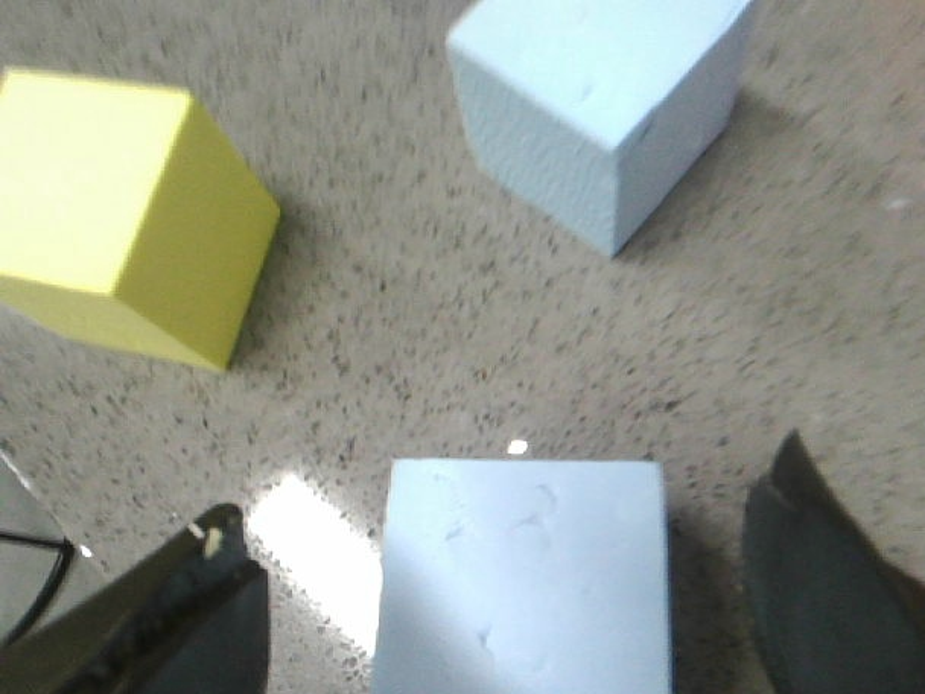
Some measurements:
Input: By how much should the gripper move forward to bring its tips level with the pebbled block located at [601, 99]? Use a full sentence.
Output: Ignoring sideways offset, the pebbled block located at [601, 99] is ahead of the fingertips along the approach axis by 10.0 cm.
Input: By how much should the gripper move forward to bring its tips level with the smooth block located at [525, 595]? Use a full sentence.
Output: Ignoring sideways offset, the smooth block located at [525, 595] is ahead of the fingertips along the approach axis by 2.5 cm.
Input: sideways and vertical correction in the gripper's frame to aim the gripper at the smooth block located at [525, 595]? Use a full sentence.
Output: To line the gripper up with the smooth block located at [525, 595] in its own frame, it should move 0.6 cm right and 2.8 cm down.
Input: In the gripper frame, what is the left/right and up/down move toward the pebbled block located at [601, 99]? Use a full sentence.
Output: To line the gripper up with the pebbled block located at [601, 99] in its own frame, it should move 2.6 cm right and 6.3 cm up.
